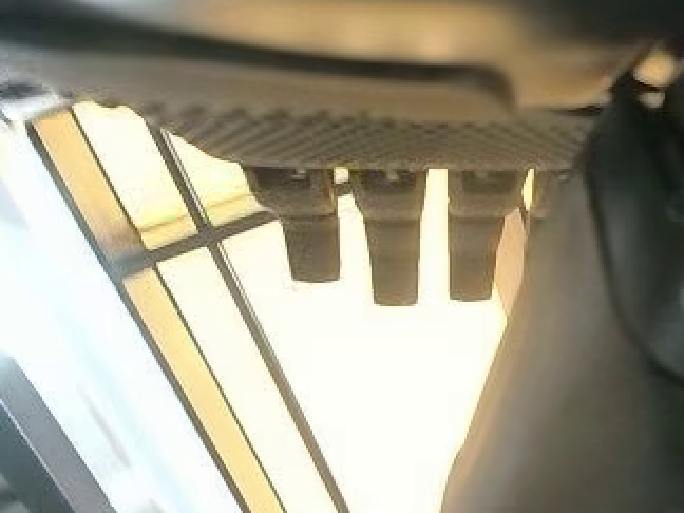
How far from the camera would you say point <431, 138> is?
approximately 0.079 m
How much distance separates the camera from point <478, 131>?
approximately 0.075 m
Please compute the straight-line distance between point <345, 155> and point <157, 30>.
approximately 0.030 m
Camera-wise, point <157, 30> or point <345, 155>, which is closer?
point <157, 30>
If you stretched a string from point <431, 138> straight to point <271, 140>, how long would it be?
approximately 0.020 m
